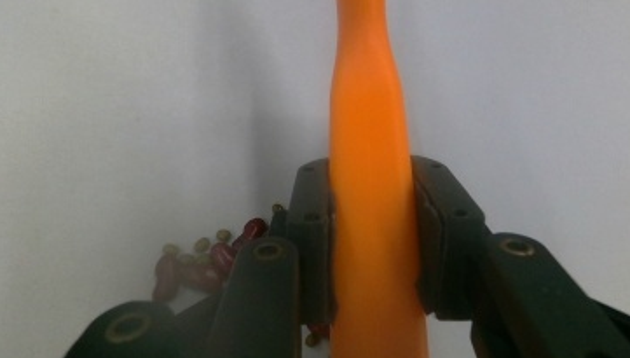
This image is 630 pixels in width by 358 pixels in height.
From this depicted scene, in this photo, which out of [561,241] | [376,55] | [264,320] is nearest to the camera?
[264,320]

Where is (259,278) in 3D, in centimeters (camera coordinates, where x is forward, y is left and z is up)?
(6.3, 0.9, -1.6)

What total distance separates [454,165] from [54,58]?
7.12 inches

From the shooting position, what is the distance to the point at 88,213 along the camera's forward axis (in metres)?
0.138

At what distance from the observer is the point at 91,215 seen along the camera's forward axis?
0.454 feet

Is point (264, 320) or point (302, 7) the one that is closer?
point (264, 320)

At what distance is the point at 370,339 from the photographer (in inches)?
3.02

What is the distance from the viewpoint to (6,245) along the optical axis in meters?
0.130

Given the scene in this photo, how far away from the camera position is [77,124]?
0.149 meters

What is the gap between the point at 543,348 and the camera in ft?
0.153

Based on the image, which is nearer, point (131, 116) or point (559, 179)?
point (131, 116)

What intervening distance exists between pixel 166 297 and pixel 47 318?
0.035 metres

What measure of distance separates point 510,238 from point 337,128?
45 millimetres

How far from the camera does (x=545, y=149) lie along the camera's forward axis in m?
0.199

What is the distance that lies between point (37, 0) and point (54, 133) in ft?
0.218

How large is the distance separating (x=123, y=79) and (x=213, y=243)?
0.080 meters

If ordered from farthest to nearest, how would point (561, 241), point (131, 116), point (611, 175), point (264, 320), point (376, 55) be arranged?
point (611, 175) > point (561, 241) > point (131, 116) > point (376, 55) > point (264, 320)

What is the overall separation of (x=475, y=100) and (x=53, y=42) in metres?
0.201

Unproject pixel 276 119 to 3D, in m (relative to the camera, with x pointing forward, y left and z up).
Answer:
(0.169, 0.017, 0.026)

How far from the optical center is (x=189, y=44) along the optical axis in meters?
0.174

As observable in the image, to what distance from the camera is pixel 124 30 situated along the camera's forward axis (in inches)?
6.68

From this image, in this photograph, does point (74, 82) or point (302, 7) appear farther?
point (302, 7)

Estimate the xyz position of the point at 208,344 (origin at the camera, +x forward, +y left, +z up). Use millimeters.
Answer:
(51, 14, -22)
